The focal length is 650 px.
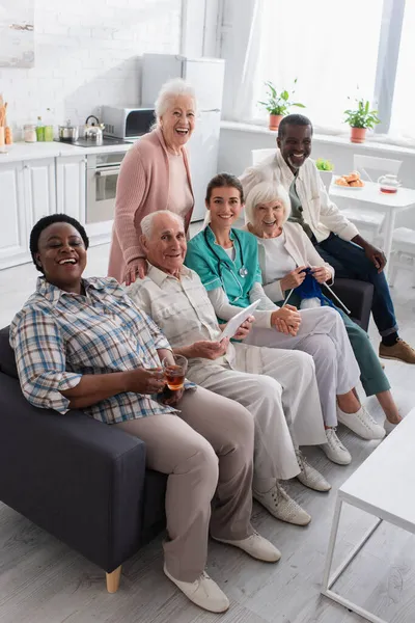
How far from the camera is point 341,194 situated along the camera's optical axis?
14.4 feet

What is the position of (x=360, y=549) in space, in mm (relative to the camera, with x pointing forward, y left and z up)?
(2189, -515, -801)

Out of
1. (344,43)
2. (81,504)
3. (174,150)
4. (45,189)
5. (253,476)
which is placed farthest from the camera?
(344,43)

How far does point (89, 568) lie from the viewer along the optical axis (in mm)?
2029

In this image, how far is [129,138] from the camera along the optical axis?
216 inches

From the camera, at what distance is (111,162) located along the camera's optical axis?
5.18m

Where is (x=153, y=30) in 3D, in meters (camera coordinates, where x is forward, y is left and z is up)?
(5.77, 0.48, 2.49)

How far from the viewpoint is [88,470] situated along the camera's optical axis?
176 centimetres

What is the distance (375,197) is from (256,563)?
290 cm

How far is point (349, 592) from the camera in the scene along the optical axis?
2020mm

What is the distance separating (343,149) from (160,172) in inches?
136

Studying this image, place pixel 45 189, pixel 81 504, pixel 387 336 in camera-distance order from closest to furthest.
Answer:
pixel 81 504 < pixel 387 336 < pixel 45 189

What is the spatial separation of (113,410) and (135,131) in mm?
4097

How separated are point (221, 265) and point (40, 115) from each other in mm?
3116

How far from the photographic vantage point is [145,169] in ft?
8.80

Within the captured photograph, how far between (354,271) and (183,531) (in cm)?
186

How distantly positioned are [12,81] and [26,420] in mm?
3649

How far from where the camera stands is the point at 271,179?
305 cm

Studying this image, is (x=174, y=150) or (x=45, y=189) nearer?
(x=174, y=150)

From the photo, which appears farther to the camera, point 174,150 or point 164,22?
point 164,22

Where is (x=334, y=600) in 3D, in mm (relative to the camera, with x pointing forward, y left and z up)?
(1977, -386, -878)

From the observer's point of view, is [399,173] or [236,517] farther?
[399,173]

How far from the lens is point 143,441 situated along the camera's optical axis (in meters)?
1.84
